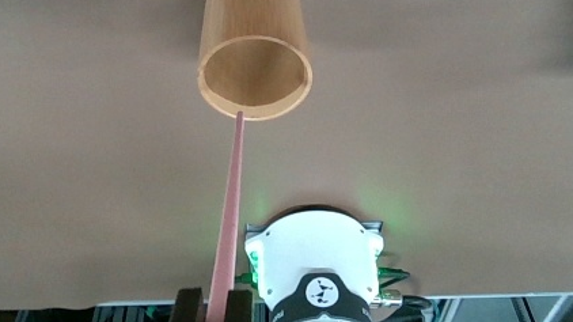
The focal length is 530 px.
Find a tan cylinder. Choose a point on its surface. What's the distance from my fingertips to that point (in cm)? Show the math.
Where the fingertips would meet: pixel (215, 314), depth: about 16.4 cm
Tan cylinder: pixel (254, 67), depth: about 43.6 cm
Ahead = object depth - fingertip depth = 43.6 - 16.4 = 27.2 cm
Right of the fingertips: about 1.4 cm
Down from the fingertips: about -10.6 cm
Straight-line distance = sqrt(ahead^2 + right^2 + down^2) = sqrt(27.2^2 + 1.4^2 + (-10.6)^2) = 29.2 cm
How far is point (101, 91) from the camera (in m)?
0.553
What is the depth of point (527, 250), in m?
0.754
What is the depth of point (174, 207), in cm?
68.9
